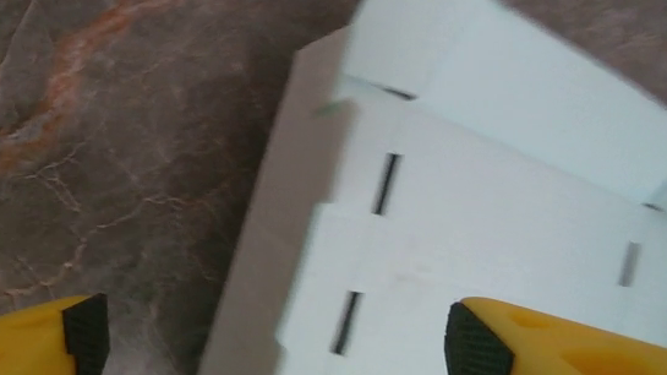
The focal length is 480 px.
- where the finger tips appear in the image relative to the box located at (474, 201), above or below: below
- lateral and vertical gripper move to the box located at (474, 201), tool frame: right 69 millimetres / down 21 millimetres
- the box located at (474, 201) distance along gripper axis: 75 millimetres
